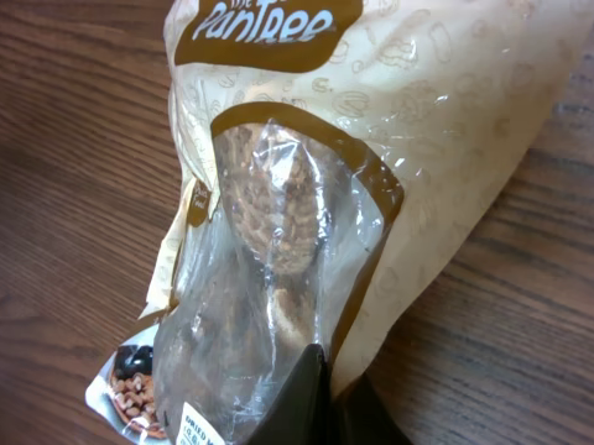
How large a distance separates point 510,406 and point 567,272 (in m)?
0.050

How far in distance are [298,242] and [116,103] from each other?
0.471 ft

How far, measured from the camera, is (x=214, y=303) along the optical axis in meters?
0.132

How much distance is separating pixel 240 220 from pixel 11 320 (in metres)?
0.236

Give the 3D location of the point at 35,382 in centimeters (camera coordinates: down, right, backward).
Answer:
(10.1, -16.4, -26.4)

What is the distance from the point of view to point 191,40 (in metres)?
0.117

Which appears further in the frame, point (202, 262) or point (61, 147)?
point (61, 147)

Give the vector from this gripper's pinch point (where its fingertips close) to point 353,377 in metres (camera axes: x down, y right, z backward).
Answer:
(-0.005, 0.003, 0.020)

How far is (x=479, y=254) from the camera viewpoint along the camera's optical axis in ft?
0.422

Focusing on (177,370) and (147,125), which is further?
(147,125)

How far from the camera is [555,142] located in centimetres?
11.4

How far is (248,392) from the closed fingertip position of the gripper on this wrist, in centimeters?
3.0

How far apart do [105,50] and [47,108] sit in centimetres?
5.3

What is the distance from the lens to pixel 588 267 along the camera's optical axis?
11.4 centimetres

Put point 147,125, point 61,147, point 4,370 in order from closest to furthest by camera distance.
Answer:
point 147,125
point 61,147
point 4,370

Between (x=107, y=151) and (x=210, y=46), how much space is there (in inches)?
4.63

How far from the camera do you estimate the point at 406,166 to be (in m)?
0.089

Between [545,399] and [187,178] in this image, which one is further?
[187,178]

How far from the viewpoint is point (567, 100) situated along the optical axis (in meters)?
0.111

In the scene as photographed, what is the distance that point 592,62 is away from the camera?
0.352ft

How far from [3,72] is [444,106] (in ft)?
0.827

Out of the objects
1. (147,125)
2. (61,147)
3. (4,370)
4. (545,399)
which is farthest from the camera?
(4,370)

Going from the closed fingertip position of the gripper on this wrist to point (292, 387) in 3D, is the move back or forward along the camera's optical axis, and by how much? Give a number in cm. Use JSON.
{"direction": "back", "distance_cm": 2.3}

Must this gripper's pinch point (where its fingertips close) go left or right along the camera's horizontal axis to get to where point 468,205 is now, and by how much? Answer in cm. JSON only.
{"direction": "right", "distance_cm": 3.6}

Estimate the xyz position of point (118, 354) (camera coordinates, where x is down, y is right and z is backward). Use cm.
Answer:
(5.9, -8.0, -18.6)

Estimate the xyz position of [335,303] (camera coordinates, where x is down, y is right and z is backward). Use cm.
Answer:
(1.9, 0.9, -9.2)

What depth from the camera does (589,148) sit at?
11.0cm
